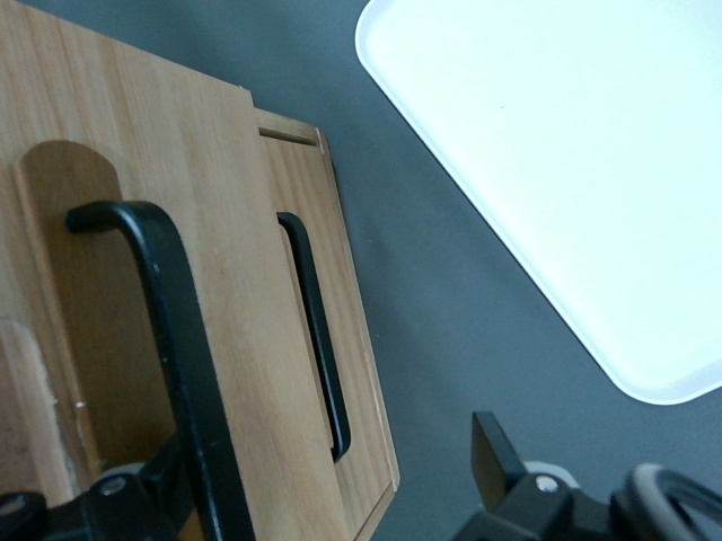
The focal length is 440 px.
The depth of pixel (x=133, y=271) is 15.0 cm.
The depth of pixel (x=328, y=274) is 36.1 cm.
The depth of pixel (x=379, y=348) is 41.0 cm.
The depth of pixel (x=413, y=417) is 40.5 cm.
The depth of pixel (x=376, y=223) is 39.2 cm.
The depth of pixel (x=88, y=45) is 15.9 cm.
